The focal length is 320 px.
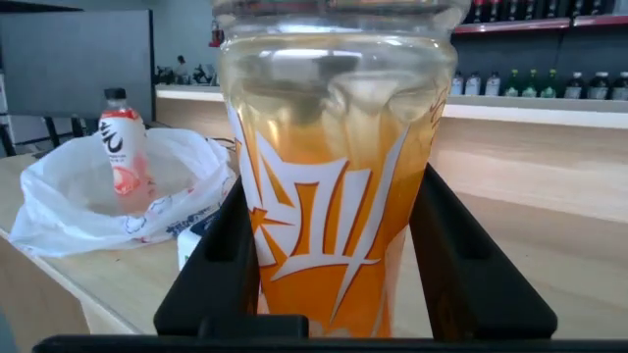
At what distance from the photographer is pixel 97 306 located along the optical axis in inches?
14.01

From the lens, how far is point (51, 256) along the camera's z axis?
1.317ft

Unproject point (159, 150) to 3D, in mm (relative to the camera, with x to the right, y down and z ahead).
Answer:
(-306, -55, 631)

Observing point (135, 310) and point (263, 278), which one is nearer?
point (263, 278)

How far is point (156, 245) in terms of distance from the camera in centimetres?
45.8

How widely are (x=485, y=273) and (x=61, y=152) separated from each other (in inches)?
25.83

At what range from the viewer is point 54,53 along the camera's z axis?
923 mm

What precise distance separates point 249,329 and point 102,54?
1.065 metres

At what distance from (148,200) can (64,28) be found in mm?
698

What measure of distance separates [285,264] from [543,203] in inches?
22.48

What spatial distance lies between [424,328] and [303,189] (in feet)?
0.965

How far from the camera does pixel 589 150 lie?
46.1 centimetres

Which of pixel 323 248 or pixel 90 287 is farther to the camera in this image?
pixel 90 287

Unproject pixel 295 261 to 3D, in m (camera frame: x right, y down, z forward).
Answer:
(-0.005, 0.023, 0.087)

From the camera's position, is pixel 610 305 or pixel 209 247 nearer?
pixel 209 247

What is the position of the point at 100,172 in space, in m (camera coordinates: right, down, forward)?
(-0.401, -0.011, 0.597)

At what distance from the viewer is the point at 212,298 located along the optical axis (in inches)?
2.78

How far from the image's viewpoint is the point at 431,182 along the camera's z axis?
107 millimetres

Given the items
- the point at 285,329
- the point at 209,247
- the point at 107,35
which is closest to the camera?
the point at 285,329

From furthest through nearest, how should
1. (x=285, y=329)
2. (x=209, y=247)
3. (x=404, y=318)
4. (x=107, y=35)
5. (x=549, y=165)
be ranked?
(x=107, y=35) > (x=549, y=165) > (x=404, y=318) > (x=209, y=247) > (x=285, y=329)

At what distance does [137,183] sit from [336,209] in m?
0.560

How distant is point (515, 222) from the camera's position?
491 millimetres

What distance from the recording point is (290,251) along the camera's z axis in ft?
0.283
